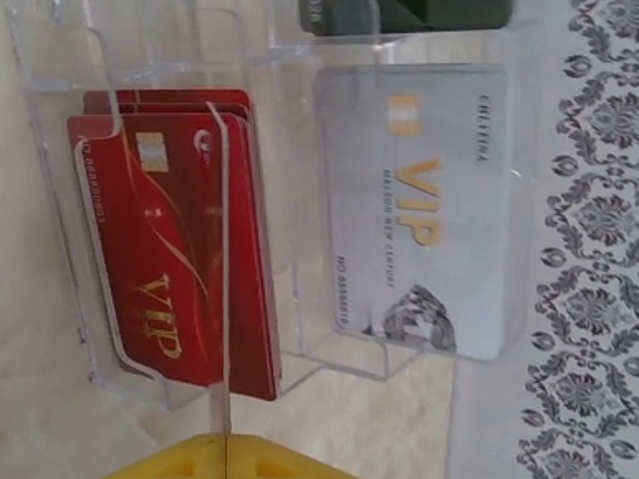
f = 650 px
Question: Moving the silver card @ (419, 174) which way, right or left, would make it less off-centre in the picture?
Answer: left

Question: To drag the red VIP card @ (144, 239) away from the centre of the photo, which way should it be pulled, right or left?
Answer: left

Question: If a crop box centered on the red VIP card @ (144, 239) were slid until it was centered on the silver card @ (419, 174), would it slide right or left?
Answer: right

